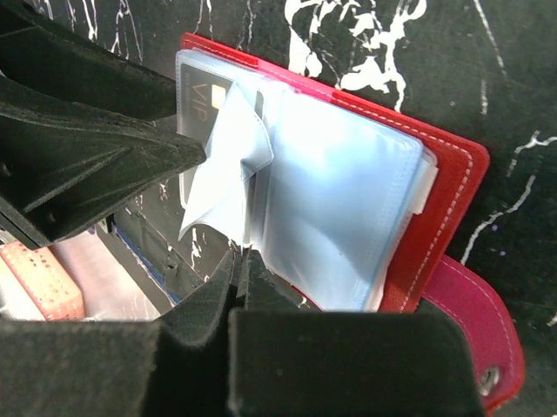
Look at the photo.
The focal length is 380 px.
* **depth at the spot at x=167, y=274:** 13.6 inches.
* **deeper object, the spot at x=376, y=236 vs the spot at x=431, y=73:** The spot at x=376, y=236.
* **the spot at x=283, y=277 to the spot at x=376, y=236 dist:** 2.6 inches.
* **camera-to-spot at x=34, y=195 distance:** 5.7 inches.
